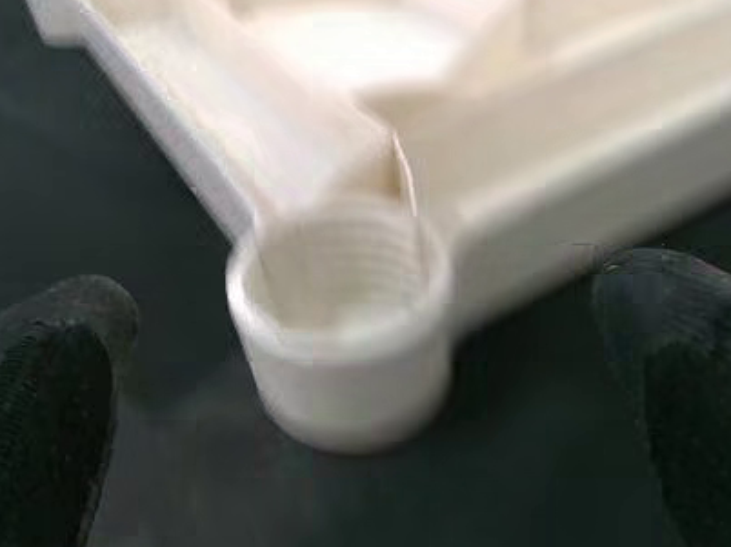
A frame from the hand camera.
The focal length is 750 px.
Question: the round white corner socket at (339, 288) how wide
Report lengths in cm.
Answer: around 5 centimetres

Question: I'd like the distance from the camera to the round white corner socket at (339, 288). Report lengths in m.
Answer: around 0.20 metres

